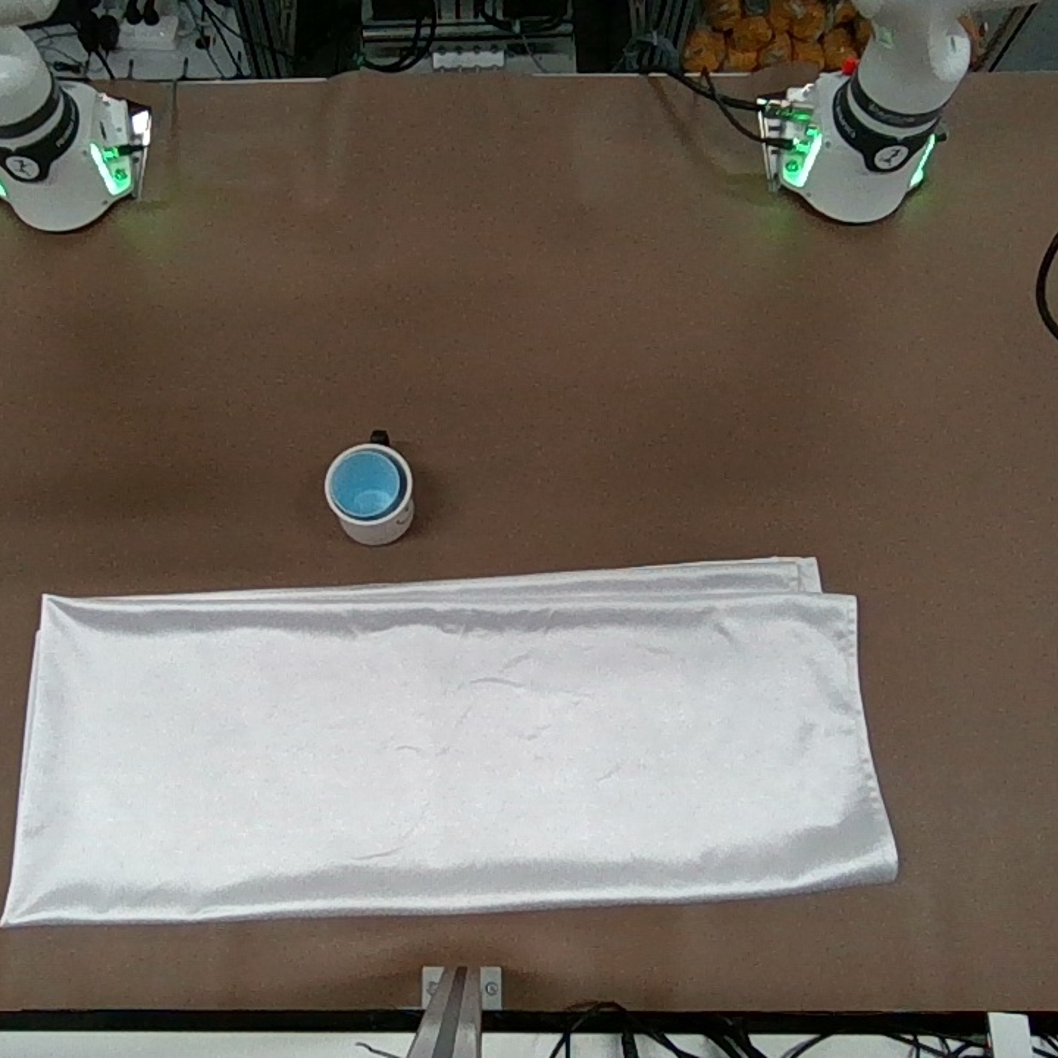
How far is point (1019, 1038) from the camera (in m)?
0.934
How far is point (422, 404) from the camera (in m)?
1.184
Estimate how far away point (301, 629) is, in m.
1.075
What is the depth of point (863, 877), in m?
0.955
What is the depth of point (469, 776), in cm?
102.4
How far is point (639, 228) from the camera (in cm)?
126.0
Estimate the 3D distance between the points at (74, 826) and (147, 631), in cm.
21.6
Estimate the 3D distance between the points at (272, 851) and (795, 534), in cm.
67.7
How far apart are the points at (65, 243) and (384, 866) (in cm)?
88.8
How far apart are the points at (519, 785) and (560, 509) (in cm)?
31.8
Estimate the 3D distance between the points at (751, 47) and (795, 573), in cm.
154.5
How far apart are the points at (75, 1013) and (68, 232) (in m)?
0.926
